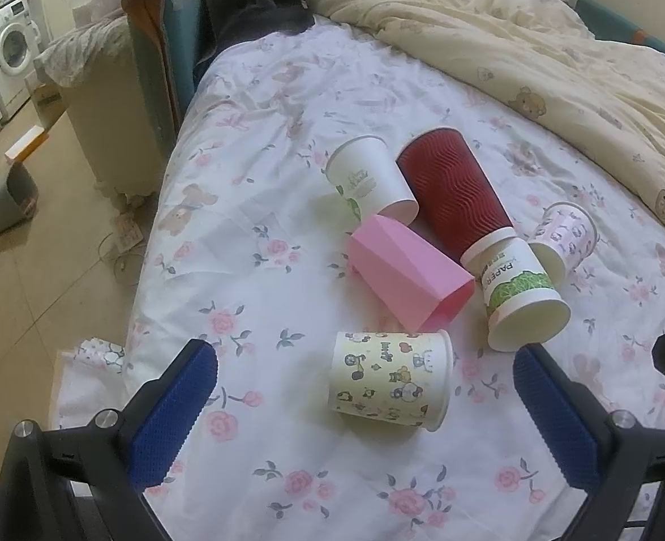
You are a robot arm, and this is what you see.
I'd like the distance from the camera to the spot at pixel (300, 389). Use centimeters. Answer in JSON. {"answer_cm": 24}
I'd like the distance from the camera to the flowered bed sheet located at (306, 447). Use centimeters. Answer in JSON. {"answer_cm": 21}
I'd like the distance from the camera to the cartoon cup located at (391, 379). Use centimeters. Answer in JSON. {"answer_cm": 19}
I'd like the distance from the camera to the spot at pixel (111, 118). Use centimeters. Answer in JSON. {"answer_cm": 64}
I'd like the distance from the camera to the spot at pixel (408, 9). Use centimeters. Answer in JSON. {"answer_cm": 59}
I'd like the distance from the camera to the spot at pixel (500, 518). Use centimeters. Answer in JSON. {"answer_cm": 18}
